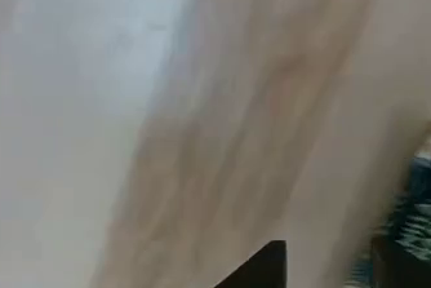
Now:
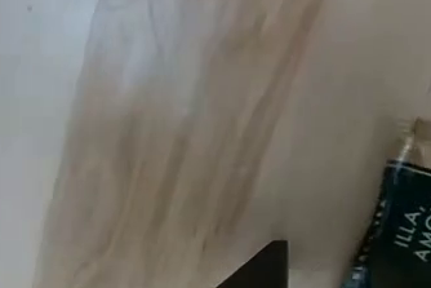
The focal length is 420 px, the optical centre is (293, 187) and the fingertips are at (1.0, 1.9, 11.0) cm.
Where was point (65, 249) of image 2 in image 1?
[127, 239]
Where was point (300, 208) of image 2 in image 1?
[332, 197]
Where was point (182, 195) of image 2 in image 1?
[231, 192]
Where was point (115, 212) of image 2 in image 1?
[173, 206]
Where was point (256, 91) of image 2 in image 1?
[301, 104]
